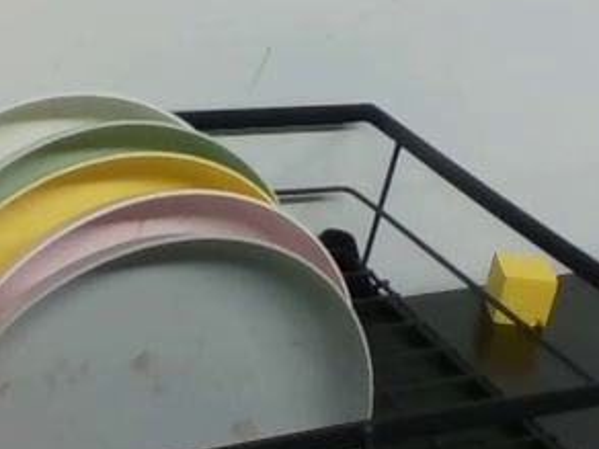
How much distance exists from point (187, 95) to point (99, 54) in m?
0.063

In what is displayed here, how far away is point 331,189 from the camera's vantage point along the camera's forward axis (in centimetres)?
80.8

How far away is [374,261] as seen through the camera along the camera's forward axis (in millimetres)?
862

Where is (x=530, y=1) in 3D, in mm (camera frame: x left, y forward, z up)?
(-147, 812, 143)

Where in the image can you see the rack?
(536, 398)

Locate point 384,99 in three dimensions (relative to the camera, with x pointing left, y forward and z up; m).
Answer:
(-0.054, 0.794, 0.079)

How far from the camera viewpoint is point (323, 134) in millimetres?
786

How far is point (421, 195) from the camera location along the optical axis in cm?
85.7

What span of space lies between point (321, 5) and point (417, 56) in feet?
0.269

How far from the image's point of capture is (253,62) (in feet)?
2.427

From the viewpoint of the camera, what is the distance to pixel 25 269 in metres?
0.444

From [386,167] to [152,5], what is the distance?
0.214m

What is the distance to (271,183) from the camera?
78.4 centimetres

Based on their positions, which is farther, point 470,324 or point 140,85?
point 470,324

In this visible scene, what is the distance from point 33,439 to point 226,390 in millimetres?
86

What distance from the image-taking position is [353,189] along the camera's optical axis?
817mm

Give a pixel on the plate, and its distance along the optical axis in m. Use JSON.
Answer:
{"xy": [130, 398], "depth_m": 0.495}

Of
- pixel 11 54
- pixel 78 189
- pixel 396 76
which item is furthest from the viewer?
pixel 396 76

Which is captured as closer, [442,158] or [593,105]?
[442,158]
